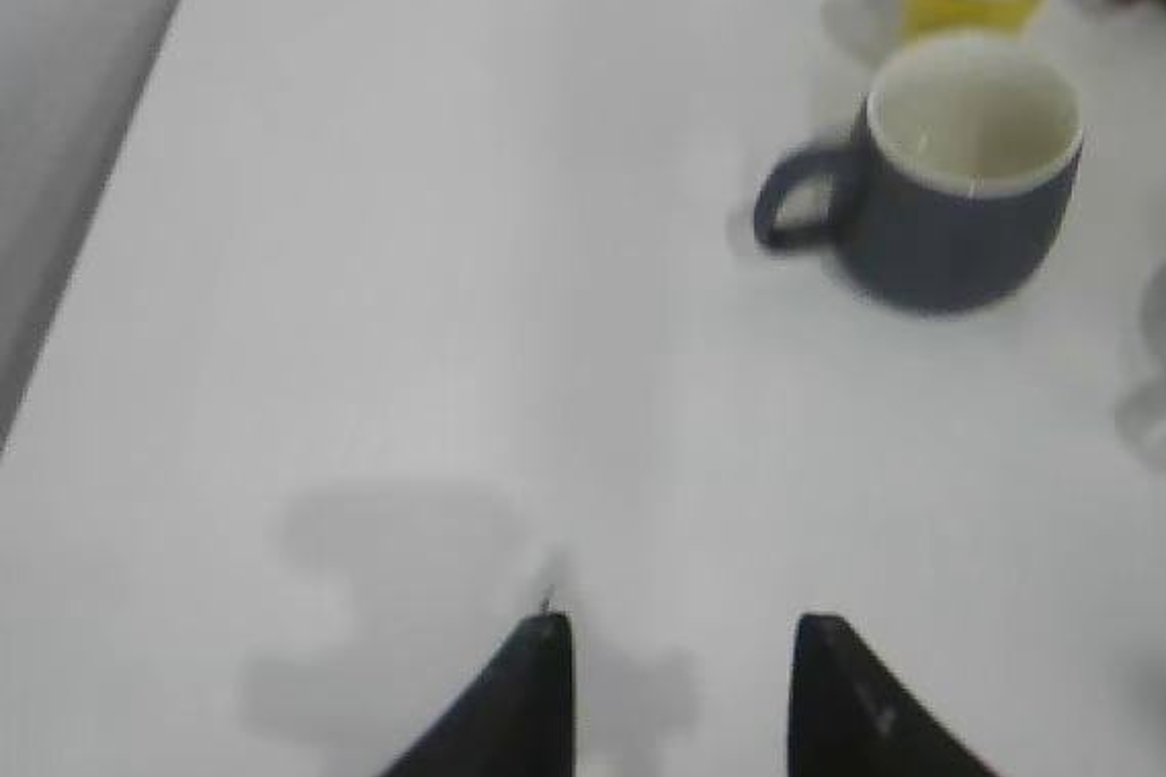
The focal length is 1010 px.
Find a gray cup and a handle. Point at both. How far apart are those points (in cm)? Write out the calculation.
Gray cup: pixel (931, 249), depth ≈ 36.7 cm
Handle: pixel (830, 160), depth ≈ 37.3 cm
Offset in the image plane ≈ 4.9 cm
Depth offset = 37.3 − 36.7 = 0.6 cm
Straight-line distance = √(offset in the image plane² + depth offset²) = √(4.9² + 0.6²) = 4.9 cm
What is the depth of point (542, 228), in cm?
43.4
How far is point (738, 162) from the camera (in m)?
0.45
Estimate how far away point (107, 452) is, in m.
0.39
